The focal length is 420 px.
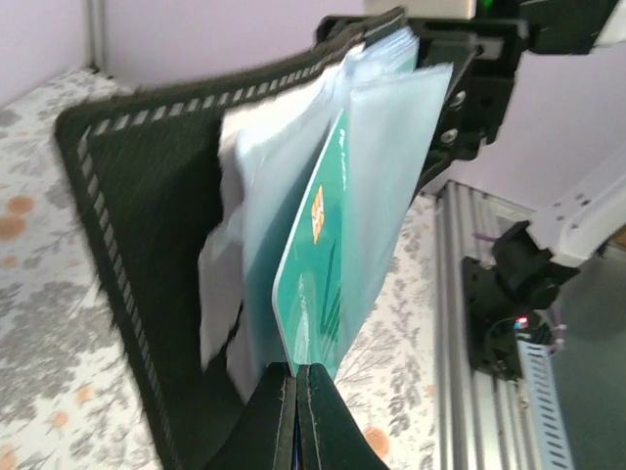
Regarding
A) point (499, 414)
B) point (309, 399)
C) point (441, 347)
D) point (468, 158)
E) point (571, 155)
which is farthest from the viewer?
point (571, 155)

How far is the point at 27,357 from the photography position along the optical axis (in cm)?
39.0

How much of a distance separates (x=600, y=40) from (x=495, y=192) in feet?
1.962

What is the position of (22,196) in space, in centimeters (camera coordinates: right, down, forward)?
(-37.2, -4.9, 51.7)

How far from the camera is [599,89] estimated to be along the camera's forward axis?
27.30 inches

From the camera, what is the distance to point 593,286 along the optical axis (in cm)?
73.9

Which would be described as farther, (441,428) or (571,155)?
(571,155)

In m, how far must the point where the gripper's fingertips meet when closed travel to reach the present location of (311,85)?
0.068

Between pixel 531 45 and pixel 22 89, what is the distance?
725 millimetres

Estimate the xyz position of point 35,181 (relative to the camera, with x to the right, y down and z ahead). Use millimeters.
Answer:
(-368, -71, 538)

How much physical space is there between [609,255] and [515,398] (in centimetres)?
45.6

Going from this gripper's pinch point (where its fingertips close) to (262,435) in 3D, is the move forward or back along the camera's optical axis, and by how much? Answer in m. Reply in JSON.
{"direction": "back", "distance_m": 0.033}

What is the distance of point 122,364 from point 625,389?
0.649 meters

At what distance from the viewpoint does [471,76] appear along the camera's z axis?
217mm

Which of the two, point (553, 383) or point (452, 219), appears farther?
point (452, 219)

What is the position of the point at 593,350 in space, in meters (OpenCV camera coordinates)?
(0.405, 0.166, 0.631)

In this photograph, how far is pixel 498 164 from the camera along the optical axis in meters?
0.808

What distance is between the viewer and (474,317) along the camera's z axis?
0.594 m

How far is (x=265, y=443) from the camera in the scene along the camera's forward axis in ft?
0.200

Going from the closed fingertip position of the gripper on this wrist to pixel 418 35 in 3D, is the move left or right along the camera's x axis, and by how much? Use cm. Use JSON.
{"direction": "right", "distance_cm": 5.3}

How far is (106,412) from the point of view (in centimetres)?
38.1

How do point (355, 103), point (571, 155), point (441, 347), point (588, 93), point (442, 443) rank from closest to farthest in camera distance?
point (355, 103)
point (442, 443)
point (441, 347)
point (588, 93)
point (571, 155)

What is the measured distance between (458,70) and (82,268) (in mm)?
451

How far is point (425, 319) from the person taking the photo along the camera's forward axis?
22.85 inches

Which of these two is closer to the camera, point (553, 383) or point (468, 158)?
point (468, 158)

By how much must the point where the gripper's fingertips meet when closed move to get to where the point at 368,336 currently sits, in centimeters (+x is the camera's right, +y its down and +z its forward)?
(7.1, 9.2, 43.6)

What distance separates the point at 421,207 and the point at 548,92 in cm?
27.3
